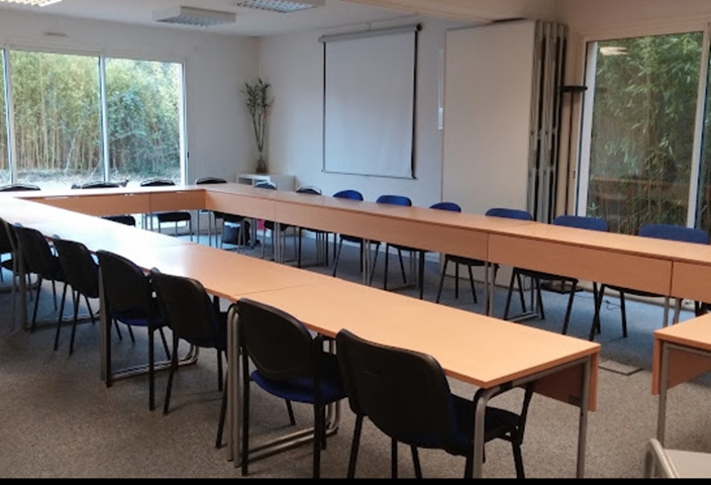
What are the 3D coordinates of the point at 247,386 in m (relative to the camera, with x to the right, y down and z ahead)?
(-0.45, 0.60, 2.92)

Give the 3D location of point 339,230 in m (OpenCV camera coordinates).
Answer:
(-0.14, -0.10, 6.22)

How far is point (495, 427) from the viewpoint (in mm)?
2363

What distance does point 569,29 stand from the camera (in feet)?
21.4

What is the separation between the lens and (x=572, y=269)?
14.6 feet

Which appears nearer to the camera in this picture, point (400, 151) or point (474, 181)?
point (474, 181)

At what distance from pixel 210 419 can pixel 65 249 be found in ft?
4.71

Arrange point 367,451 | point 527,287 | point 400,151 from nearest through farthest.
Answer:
point 367,451 → point 527,287 → point 400,151

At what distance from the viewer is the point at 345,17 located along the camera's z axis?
26.8ft

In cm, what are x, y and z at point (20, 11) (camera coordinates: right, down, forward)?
(-388, -268, 812)

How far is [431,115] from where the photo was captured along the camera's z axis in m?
7.88

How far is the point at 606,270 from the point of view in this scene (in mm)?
4266

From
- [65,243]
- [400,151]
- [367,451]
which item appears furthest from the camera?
[400,151]

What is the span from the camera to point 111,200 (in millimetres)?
6926

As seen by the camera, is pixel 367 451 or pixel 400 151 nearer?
pixel 367 451

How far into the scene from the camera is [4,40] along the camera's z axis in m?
8.10

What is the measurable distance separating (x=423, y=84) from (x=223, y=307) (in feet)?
12.3

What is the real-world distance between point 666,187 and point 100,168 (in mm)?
6803

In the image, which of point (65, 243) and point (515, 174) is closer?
point (65, 243)

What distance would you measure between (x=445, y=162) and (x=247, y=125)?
4.17 meters

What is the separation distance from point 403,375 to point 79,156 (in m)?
7.89

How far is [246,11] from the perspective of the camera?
7738 mm

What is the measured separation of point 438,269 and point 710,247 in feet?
11.3
